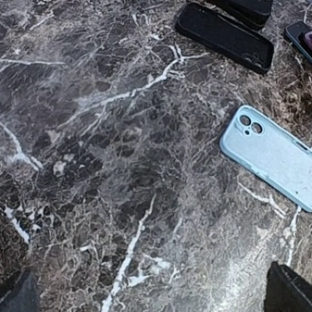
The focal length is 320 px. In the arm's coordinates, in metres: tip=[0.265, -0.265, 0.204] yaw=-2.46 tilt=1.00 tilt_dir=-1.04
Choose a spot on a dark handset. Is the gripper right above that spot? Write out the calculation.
Dark handset: at (222, 35)
Spot straight below the gripper: (100, 295)
Offset right in the image: about 0.156 m
Offset up in the image: about 0.343 m
Image right, in the arm's axes = (cos(yaw), sin(yaw)) = (cos(-2.46), sin(-2.46)) = (-0.777, -0.630)
Image up, in the arm's axes = (-sin(yaw), cos(yaw)) = (0.630, -0.777)
Move = offset right * image right + offset up * image up = 0.156 * (-0.777, -0.630) + 0.343 * (0.630, -0.777) = (0.095, -0.365) m
Goal = tip + move = (0.265, -0.265) + (0.095, -0.365) = (0.360, -0.630) m
Distance to move = sqrt(0.095^2 + (-0.365)^2) = 0.377 m
Lined up (within 0.02 m)? 0.377 >= 0.02, so no
